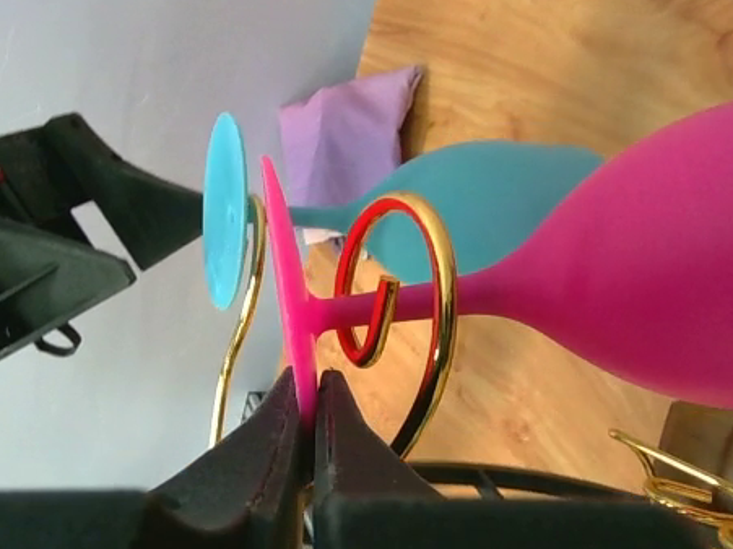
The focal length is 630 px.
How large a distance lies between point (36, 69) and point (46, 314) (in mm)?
460

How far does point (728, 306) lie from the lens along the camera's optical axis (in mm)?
126

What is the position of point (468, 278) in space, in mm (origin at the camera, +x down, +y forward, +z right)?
(1, 151, 24)

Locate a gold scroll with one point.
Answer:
[421,324]

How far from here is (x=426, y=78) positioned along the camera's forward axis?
1.948ft

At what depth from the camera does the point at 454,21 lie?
22.12 inches

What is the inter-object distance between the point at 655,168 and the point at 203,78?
2.133 feet

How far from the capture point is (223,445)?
0.312 ft

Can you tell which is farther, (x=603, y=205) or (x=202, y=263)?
(x=202, y=263)

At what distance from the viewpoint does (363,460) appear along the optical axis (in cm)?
8.9

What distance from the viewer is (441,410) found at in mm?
541

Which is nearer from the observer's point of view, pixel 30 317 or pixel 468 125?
pixel 30 317

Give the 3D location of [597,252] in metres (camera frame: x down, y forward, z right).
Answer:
(-0.005, 0.139, 0.050)

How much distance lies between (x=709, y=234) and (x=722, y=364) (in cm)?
2.7

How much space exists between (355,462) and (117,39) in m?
0.681

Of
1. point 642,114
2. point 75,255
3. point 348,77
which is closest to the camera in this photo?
point 75,255

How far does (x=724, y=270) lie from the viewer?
12.7cm

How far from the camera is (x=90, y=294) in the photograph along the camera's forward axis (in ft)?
0.898
